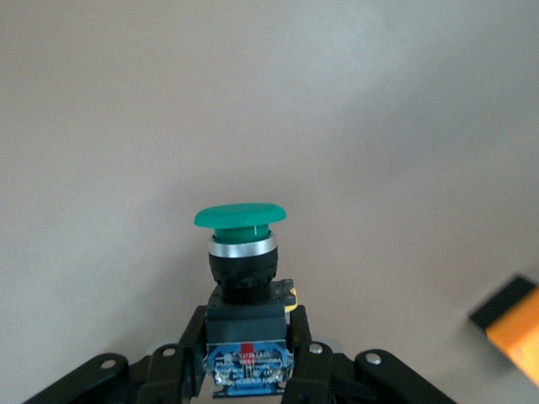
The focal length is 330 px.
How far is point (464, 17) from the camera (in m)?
0.293
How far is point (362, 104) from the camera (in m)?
0.307
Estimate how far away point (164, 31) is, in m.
0.292
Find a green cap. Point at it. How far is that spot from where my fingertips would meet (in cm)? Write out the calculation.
Where the fingertips would meet: at (250, 321), depth ≈ 16.4 cm
Green cap: at (238, 223), depth ≈ 13.7 cm
Forward = object depth - fingertip depth = 13.7 - 16.4 = -2.7 cm
Right of the fingertips ≈ -0.3 cm
Down from the fingertips ≈ -5.1 cm
Distance = √(forward² + right² + down²) = √((-2.7)² + (-0.3)² + (-5.1)²) = 5.8 cm
